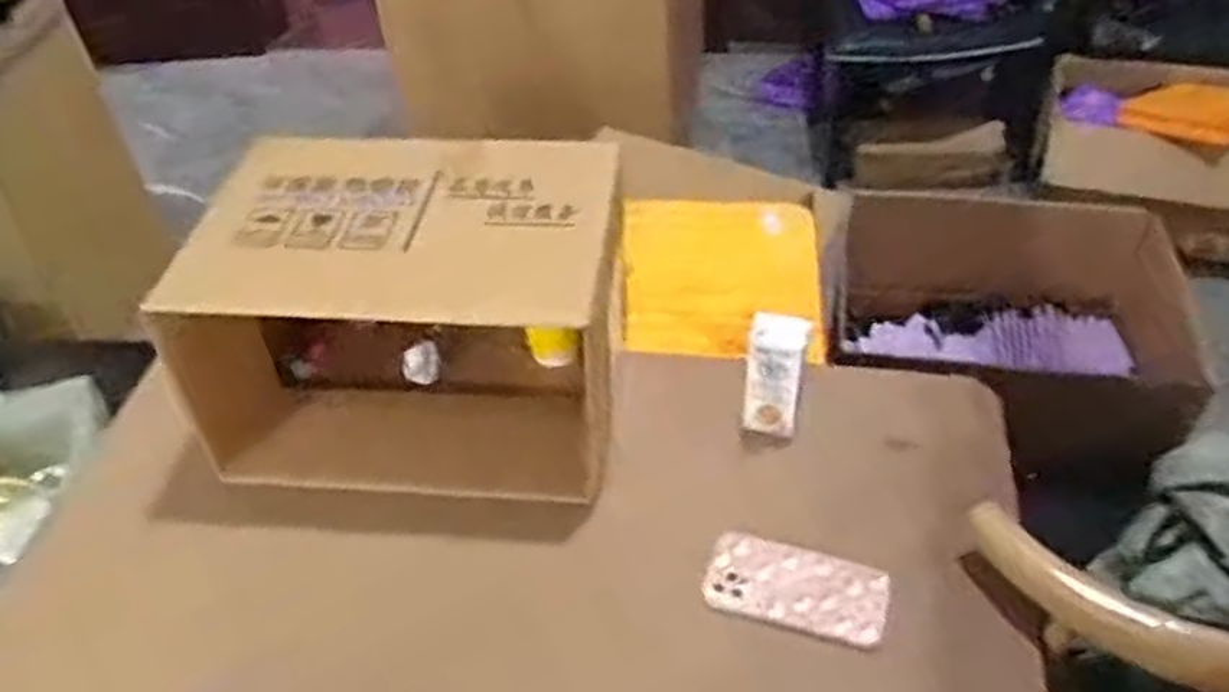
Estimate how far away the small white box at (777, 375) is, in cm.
100.9
